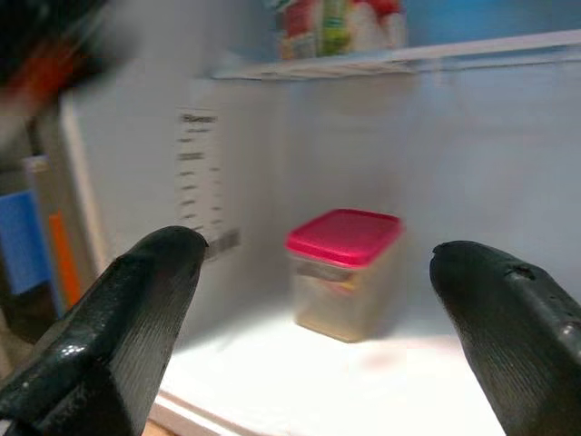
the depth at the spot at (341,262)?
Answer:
23.0 cm
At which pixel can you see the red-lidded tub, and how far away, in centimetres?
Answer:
(344,272), 23.2 cm
